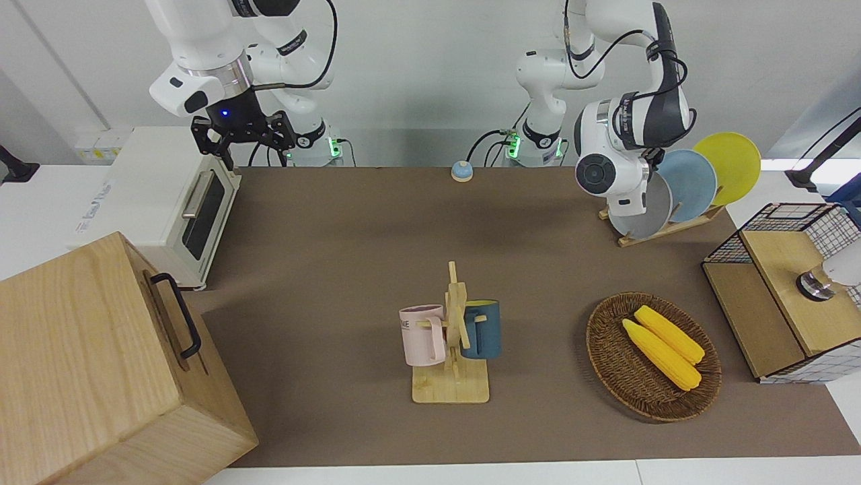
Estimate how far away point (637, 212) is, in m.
0.83
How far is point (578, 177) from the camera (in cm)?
74.7
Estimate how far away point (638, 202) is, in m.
0.82
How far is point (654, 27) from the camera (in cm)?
70.9
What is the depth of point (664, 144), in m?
0.70
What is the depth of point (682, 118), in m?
0.67
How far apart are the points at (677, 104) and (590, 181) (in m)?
0.17
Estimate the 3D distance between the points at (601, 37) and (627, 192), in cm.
30.3
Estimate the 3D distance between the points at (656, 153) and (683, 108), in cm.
22.7
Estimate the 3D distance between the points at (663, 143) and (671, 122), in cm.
3.7
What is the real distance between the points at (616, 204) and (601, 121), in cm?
19.5
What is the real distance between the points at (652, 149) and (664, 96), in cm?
24.6
